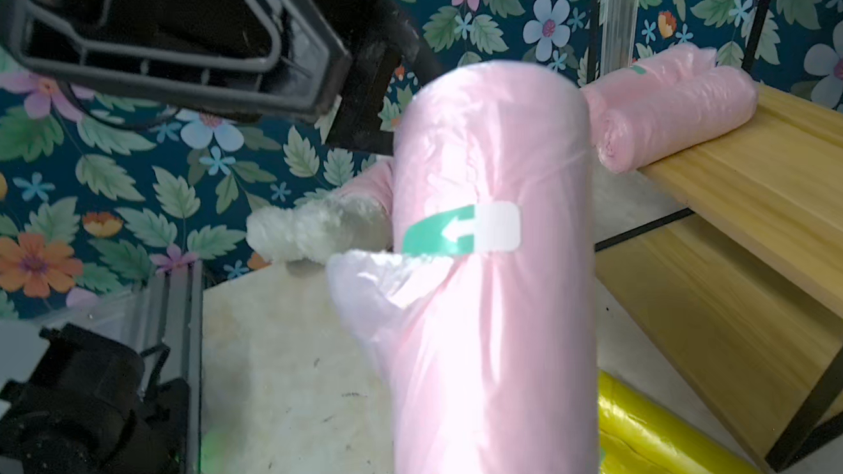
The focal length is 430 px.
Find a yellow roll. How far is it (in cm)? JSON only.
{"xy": [643, 424], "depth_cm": 34.1}
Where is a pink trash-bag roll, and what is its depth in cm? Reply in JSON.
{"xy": [469, 315], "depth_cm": 7.2}
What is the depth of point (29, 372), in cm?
28.6
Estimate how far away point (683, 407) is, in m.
0.398
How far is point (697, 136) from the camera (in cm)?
35.8
